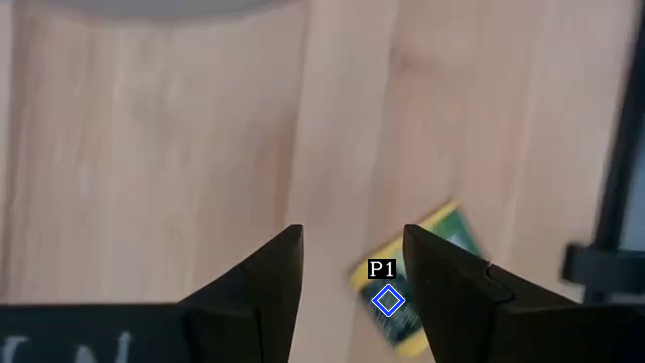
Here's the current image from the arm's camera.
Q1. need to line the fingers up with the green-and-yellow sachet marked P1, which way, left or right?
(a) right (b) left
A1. (a) right

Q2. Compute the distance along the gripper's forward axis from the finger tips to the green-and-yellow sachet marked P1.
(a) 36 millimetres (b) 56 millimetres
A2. (b) 56 millimetres

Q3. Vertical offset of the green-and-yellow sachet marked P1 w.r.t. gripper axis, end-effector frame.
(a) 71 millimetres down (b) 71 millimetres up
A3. (a) 71 millimetres down

